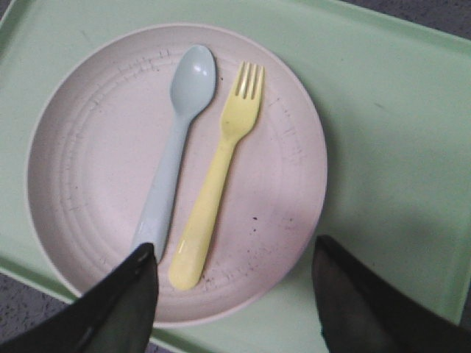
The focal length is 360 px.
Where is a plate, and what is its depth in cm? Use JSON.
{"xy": [104, 125], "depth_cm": 26.6}
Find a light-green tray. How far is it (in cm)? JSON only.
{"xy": [386, 80], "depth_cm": 26.5}
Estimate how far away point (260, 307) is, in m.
0.240
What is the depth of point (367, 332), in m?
0.074
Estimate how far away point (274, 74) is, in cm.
25.0
